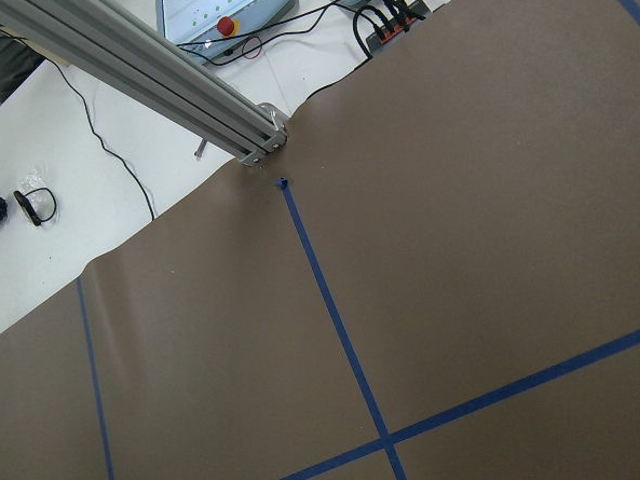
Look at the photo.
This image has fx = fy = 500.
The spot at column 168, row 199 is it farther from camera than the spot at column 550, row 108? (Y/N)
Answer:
Y
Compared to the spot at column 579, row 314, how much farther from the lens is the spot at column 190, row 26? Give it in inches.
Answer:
19 inches behind.
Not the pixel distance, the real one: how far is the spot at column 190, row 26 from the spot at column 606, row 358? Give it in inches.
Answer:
Roughly 33 inches.
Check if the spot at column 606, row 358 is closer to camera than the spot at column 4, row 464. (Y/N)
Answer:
Y
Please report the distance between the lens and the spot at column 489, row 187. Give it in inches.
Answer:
The camera is 20 inches from the spot at column 489, row 187.
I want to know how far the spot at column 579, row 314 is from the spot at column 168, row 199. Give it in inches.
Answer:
The distance is about 27 inches.
